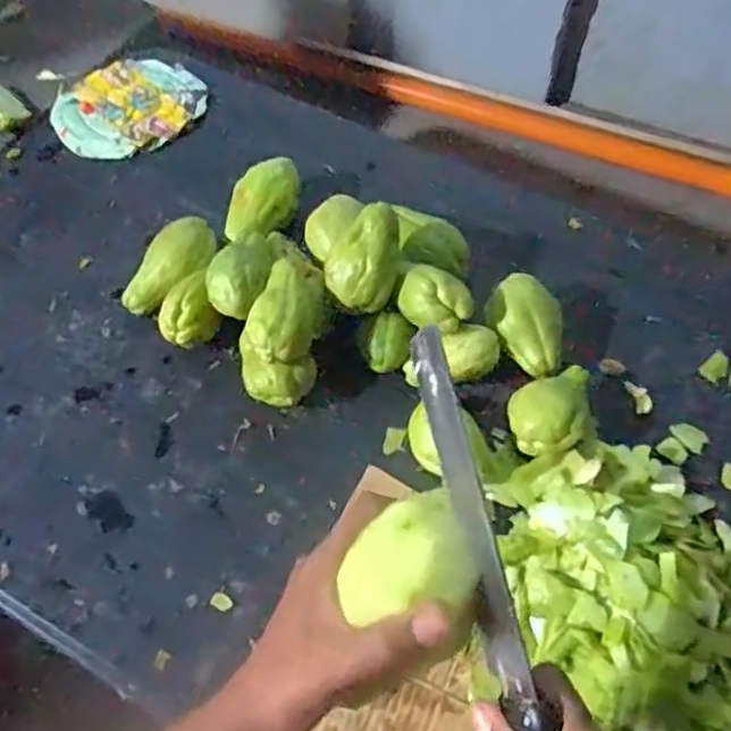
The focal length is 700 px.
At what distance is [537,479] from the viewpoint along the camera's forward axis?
69.4 cm

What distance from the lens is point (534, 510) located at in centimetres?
68.4

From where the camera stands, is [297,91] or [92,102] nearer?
[92,102]

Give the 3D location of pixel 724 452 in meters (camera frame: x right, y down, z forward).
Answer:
(0.398, 0.096, 0.770)

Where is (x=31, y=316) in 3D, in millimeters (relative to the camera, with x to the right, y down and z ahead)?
(-399, -59, 831)

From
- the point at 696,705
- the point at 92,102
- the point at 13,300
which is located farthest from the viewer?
the point at 92,102

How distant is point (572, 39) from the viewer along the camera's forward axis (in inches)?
65.52

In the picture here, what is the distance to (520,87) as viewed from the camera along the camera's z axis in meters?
1.749

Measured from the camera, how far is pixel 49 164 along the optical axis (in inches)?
38.62

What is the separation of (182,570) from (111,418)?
0.196 m

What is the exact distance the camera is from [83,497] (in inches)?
27.79

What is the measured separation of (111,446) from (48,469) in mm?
66

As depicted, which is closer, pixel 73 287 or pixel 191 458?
pixel 191 458

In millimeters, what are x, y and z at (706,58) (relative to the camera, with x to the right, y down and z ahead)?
(762, -686, 1554)

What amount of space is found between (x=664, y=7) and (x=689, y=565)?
1.400 meters

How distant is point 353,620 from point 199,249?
0.586 meters

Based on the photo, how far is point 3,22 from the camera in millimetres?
1229

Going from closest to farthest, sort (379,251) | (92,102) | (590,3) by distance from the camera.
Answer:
(379,251)
(92,102)
(590,3)

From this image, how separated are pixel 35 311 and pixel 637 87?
1.451 meters

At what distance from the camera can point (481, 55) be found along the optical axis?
1.746 meters

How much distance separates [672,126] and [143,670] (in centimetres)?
162.0

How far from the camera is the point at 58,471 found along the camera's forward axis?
2.368 ft

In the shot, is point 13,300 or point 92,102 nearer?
point 13,300
